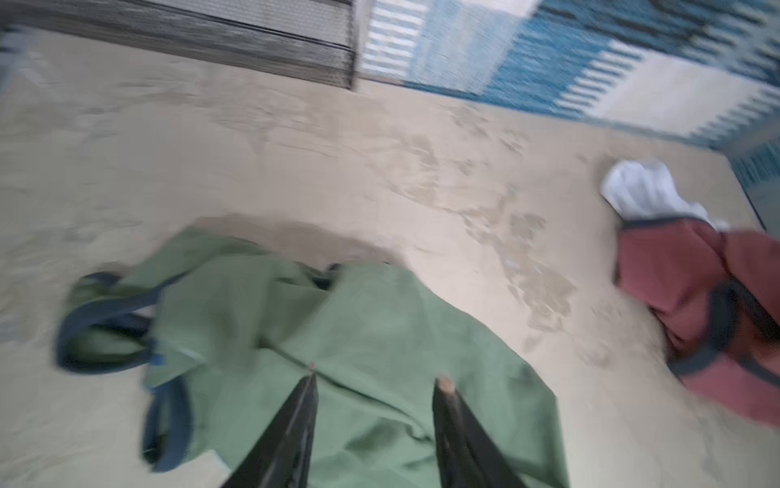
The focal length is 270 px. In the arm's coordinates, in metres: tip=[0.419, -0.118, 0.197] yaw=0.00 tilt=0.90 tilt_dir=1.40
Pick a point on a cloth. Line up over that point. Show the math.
Cloth: at (209, 360)
Where the gripper would land: (342, 381)
Gap right in the image ≈ -0.082 m
Gap up in the image ≈ 0.012 m
Image right, in the arm's axes = (cos(yaw), sin(yaw)) = (cos(0.00), sin(0.00)) = (1.000, 0.000)
Image up, in the arm's axes = (-sin(yaw), cos(yaw)) = (0.000, 1.000)
Move = gap right × image right + gap up × image up = -0.082 × (1.000, 0.000) + 0.012 × (0.000, 1.000) = (-0.082, 0.012) m
New position = tip + move = (0.419, -0.118) + (-0.082, 0.012) = (0.337, -0.106) m
Length of the move = √((-0.082)² + 0.012²) = 0.083 m
Already lined up (within 0.02 m)? 0.083 ≥ 0.02, so no
